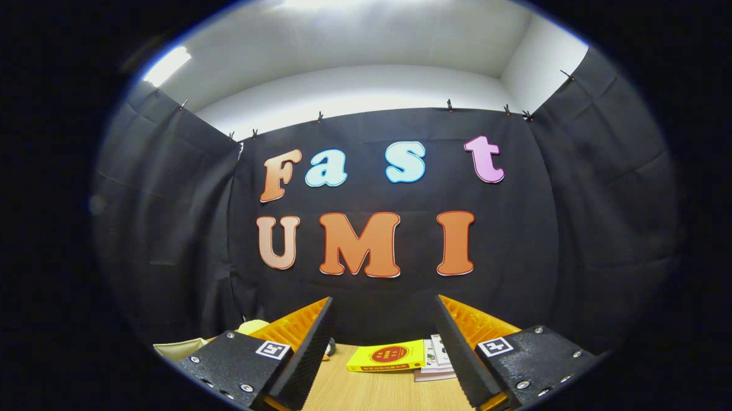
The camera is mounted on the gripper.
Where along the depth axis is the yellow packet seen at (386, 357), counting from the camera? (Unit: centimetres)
46.2cm.
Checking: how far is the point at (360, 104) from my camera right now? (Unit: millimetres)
1230mm.
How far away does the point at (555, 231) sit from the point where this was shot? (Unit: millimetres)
651mm.
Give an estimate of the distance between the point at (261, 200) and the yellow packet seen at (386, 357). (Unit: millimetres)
1077mm.
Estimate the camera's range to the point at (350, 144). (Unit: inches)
41.0in.
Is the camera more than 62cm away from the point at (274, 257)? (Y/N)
Y.
